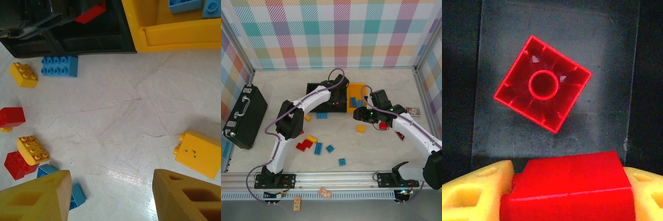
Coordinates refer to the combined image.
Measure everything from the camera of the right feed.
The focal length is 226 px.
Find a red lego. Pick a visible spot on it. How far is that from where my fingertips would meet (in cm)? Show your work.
Where the fingertips would meet: at (568, 177), depth ~ 9.3 cm
Red lego: at (569, 189), depth ~ 6.7 cm
Ahead = object depth - fingertip depth = 6.7 - 9.3 = -2.6 cm
Right of the fingertips ~ 0.0 cm
Down from the fingertips ~ -0.6 cm
Straight-line distance = sqrt(ahead**2 + right**2 + down**2) = sqrt((-2.6)**2 + 0.0**2 + (-0.6)**2) = 2.7 cm
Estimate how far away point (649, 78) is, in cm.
12.6
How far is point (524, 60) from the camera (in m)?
0.10
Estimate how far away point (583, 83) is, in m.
0.10
